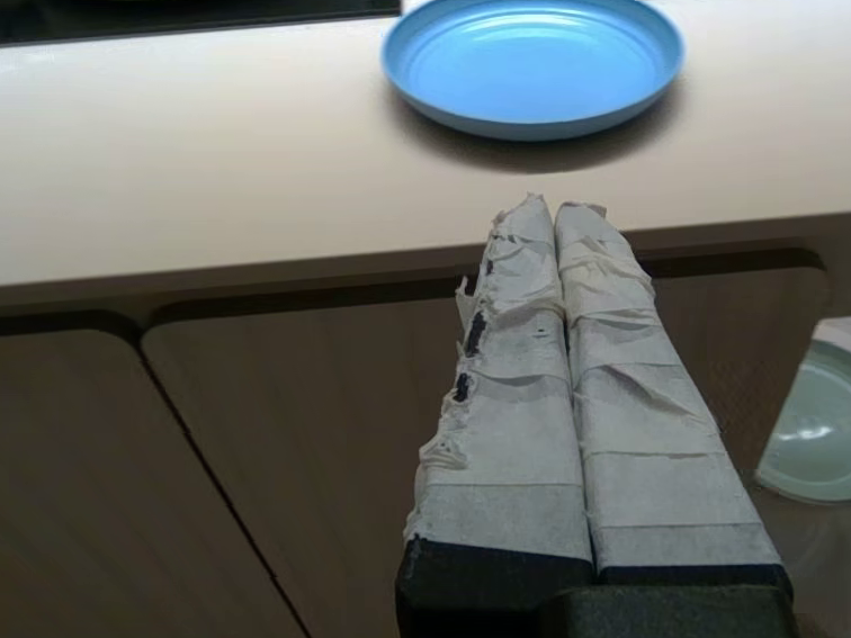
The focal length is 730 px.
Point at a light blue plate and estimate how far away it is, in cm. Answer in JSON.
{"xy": [531, 56], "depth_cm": 51.0}
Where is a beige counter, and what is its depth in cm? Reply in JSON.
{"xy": [52, 150], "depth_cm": 46.6}
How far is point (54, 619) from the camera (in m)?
0.664
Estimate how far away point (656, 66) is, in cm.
47.8
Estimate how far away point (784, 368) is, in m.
0.477
